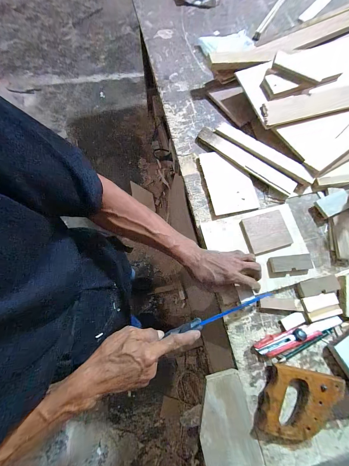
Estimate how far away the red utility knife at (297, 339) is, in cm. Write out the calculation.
Edges: (256, 352), (341, 319)
Real span across the line of sight ≈ 17.9 cm
Span in pixels = √((341 − 256)² + (352 − 319)²) = 91 px
Focal length ≈ 200 px
Distance = focal length × real span / span in pixels = 200 × 17.9 / 91 = 39.3 cm
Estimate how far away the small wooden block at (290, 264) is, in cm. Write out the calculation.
Edges: (269, 266), (312, 261)
Real span across the line of sight ≈ 8.8 cm
Span in pixels = √((312 − 269)² + (266 − 261)²) = 43 px
Distance = focal length × real span / span in pixels = 200 × 8.8 / 43 = 40.9 cm
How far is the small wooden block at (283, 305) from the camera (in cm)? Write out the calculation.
Edges: (258, 303), (301, 304)
Real span across the line of sight ≈ 8.8 cm
Span in pixels = √((301 − 258)² + (304 − 303)²) = 43 px
Distance = focal length × real span / span in pixels = 200 × 8.8 / 43 = 40.9 cm
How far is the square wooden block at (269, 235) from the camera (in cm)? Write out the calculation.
Edges: (245, 239), (286, 226)
Real span across the line of sight ≈ 9.4 cm
Span in pixels = √((286 − 245)² + (239 − 226)²) = 43 px
Distance = focal length × real span / span in pixels = 200 × 9.4 / 43 = 43.7 cm
